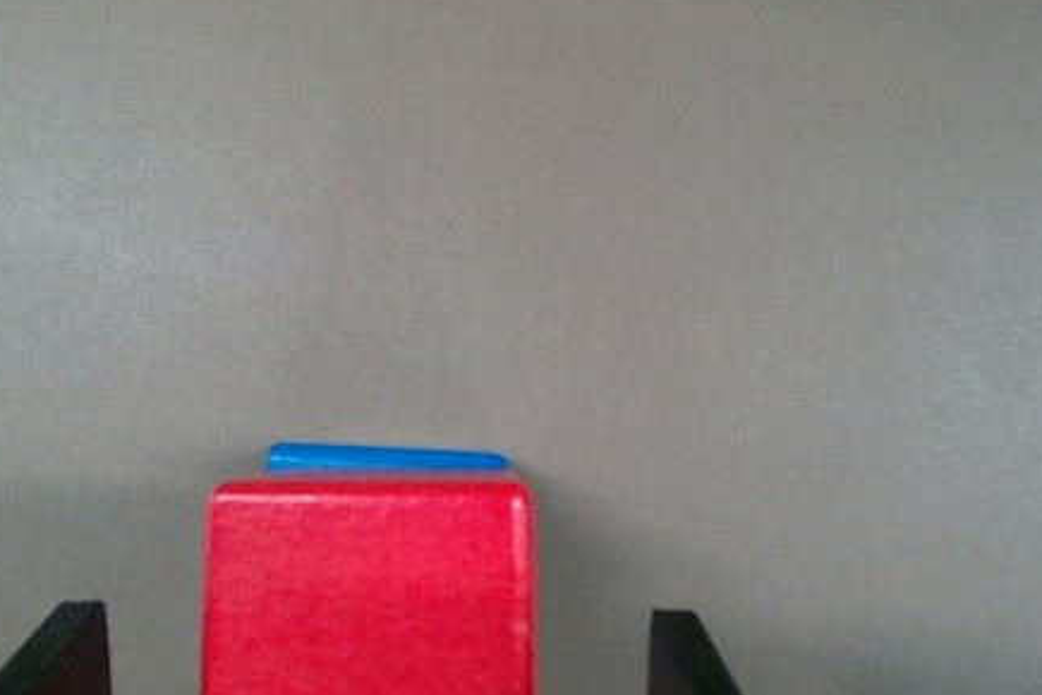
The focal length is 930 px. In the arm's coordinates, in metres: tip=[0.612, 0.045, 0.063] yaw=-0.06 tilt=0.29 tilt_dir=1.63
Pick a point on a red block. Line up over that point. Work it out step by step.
Red block: at (365, 655)
Spot straight below the gripper: (387, 633)
Gap right in the image ≈ 0.000 m
Gap up in the image ≈ 0.003 m
Image right, in the arm's axes = (cos(yaw), sin(yaw)) = (cos(-0.06), sin(-0.06)) = (0.998, -0.060)
Image up, in the arm's axes = (-sin(yaw), cos(yaw)) = (0.060, 0.998)
Move = gap right × image right + gap up × image up = 0.000 × (0.998, -0.060) + 0.003 × (0.060, 0.998) = (0.000, 0.003) m
Target = tip + move = (0.612, 0.045) + (0.000, 0.003) = (0.612, 0.048) m
Distance to move = √(0.000² + 0.003²) = 0.003 m
Already lined up (within 0.02 m)? 0.003 < 0.02, so yes
